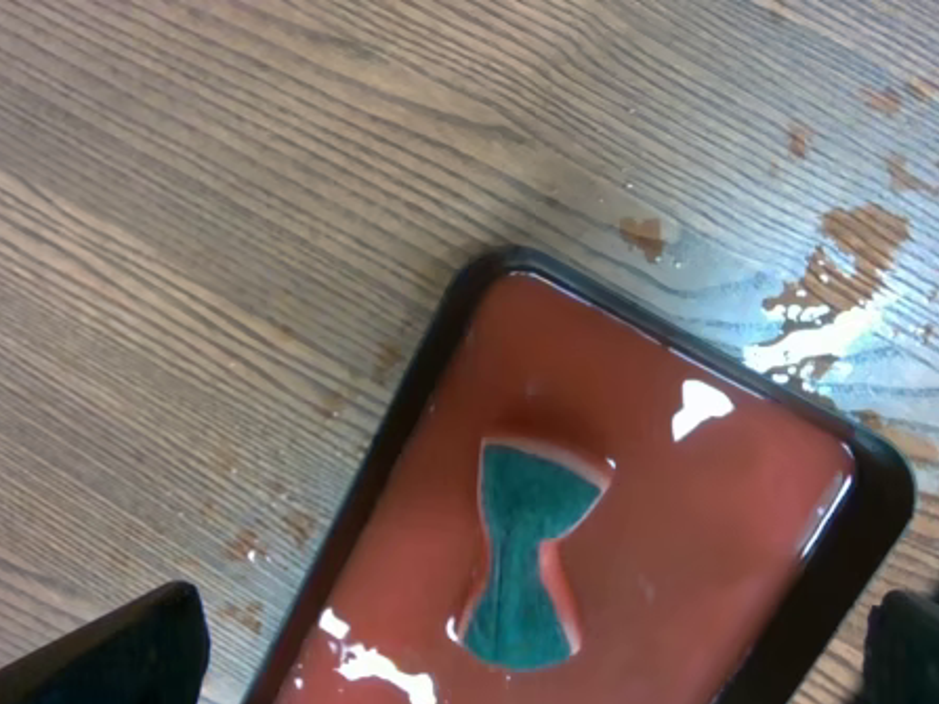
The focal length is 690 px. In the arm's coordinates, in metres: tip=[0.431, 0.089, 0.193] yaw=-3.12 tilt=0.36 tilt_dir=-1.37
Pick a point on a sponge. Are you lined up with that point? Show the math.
Sponge: at (543, 484)
Spot straight below the gripper: (567, 411)
Error right in the image ~ -0.009 m
Error up in the image ~ -0.025 m
Image right, in the arm's axes = (cos(yaw), sin(yaw)) = (cos(-3.12), sin(-3.12)) = (-1.000, -0.022)
Image up, in the arm's axes = (-sin(yaw), cos(yaw)) = (0.022, -1.000)
Move = error right * image right + error up * image up = -0.009 * (-1.000, -0.022) + (-0.025) * (0.022, -1.000) = (0.008, 0.025) m
Goal = tip + move = (0.431, 0.089) + (0.008, 0.025) = (0.439, 0.114) m
Length of the move = sqrt(0.008**2 + 0.025**2) = 0.026 m
Lined up (within 0.02 m)? 0.026 >= 0.02, so no
